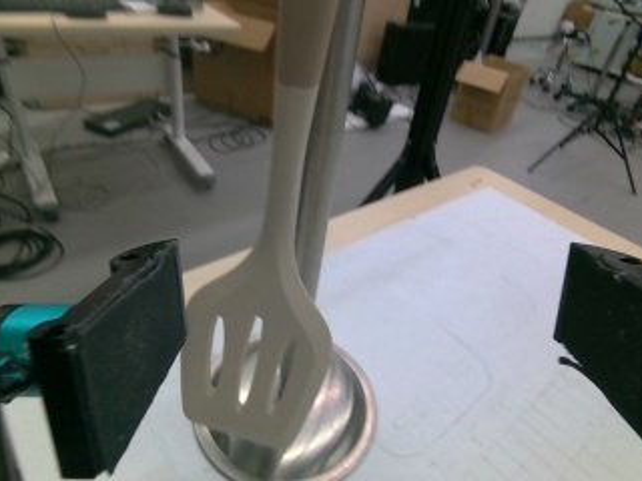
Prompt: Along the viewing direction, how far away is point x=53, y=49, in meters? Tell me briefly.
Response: Depth: 1.65 metres.

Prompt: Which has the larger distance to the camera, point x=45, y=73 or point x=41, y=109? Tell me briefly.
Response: It would be point x=41, y=109.

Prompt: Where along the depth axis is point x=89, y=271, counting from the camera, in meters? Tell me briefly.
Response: It's 1.34 metres away.

